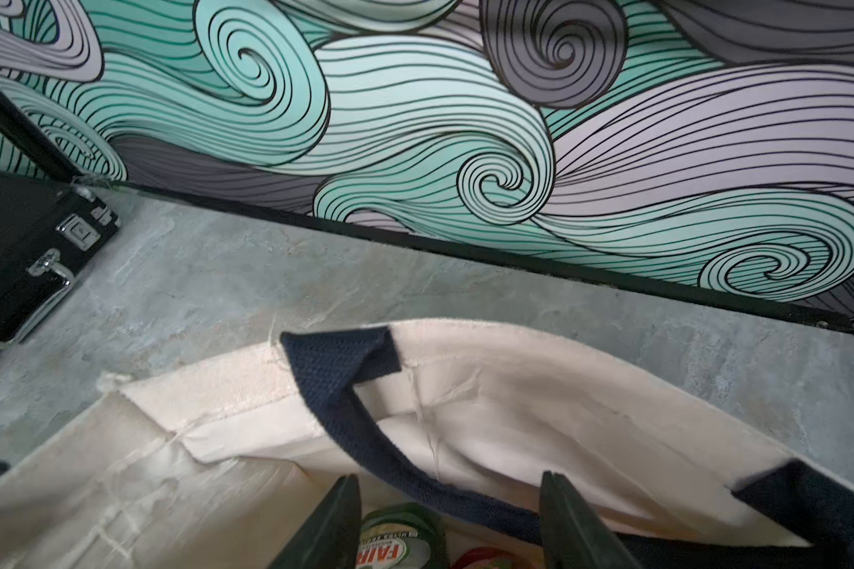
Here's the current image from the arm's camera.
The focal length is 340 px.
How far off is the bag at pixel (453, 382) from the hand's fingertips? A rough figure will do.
0.06 m
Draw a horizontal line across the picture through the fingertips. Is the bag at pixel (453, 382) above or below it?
above
